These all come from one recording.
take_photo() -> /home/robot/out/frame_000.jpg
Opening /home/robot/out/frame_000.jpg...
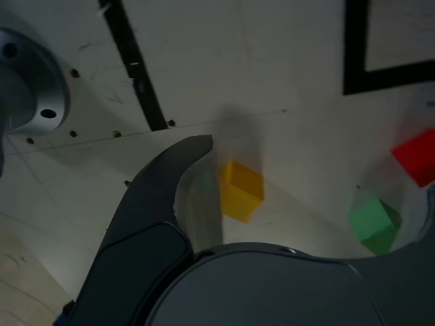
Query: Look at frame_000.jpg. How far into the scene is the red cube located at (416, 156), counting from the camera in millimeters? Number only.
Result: 239
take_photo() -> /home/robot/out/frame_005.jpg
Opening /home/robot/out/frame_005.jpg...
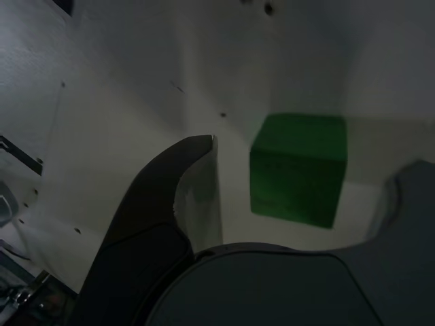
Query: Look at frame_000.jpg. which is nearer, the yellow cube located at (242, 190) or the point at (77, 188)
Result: yellow cube located at (242, 190)
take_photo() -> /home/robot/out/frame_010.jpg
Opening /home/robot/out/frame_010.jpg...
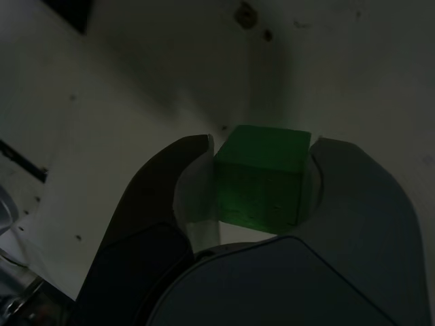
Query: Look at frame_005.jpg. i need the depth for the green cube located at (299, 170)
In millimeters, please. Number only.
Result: 105
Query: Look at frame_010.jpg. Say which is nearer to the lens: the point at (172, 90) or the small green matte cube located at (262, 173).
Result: small green matte cube located at (262, 173)
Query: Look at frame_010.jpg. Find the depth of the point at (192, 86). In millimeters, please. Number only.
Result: 162
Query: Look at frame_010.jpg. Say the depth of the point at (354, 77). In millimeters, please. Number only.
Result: 129
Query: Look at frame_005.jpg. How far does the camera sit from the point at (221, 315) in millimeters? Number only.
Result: 51
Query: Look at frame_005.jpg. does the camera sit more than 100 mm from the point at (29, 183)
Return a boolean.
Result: True
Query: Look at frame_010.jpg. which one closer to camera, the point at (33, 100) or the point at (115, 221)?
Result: point at (115, 221)
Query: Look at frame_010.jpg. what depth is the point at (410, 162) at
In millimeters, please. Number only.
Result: 141
